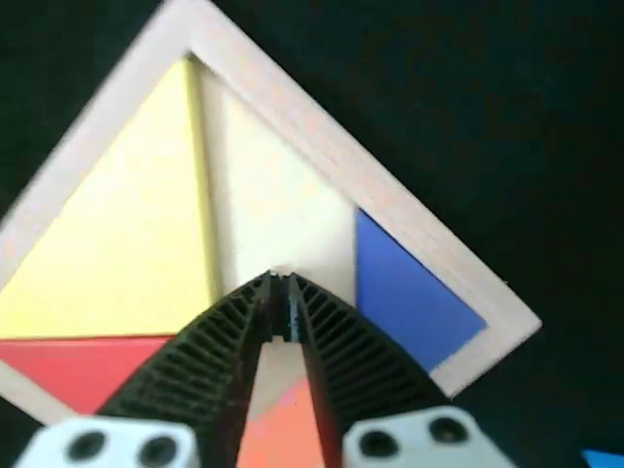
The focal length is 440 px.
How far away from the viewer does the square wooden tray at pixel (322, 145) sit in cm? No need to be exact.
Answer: 12 cm.
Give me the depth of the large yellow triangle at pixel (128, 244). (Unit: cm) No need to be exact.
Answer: 13 cm.
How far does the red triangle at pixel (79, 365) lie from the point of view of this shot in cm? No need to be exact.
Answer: 14 cm.
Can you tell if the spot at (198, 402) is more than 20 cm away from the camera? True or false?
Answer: False.
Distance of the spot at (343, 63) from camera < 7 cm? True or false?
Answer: False.
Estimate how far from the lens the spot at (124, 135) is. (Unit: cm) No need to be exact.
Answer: 12 cm.
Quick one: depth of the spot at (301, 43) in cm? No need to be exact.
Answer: 11 cm.
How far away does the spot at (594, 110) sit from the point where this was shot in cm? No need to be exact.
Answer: 11 cm.
